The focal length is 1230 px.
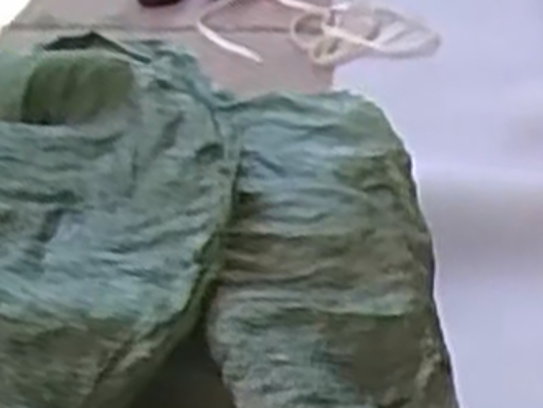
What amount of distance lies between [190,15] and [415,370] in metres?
0.98

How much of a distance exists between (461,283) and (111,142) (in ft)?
1.42

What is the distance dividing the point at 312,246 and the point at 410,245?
4.8 centimetres

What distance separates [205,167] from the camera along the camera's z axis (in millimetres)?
548

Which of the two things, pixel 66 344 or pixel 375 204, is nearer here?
pixel 66 344

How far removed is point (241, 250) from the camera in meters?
0.54

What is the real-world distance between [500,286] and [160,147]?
18.05 inches

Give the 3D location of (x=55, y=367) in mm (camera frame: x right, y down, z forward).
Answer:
(-84, 63, 480)

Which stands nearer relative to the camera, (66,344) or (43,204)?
(66,344)

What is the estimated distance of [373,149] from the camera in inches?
22.88

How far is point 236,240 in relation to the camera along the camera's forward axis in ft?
1.78

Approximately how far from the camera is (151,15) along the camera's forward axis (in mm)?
1471

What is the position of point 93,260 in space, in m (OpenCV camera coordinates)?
(-0.076, 0.024, 0.531)

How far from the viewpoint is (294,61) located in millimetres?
1330

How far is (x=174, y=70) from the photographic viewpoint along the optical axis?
0.69m

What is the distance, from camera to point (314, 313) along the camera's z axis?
522 millimetres

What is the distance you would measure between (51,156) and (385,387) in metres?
0.18

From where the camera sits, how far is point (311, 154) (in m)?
0.57

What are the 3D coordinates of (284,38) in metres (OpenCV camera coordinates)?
(0.015, -0.180, 1.380)

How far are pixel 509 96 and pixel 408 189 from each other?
0.63 m
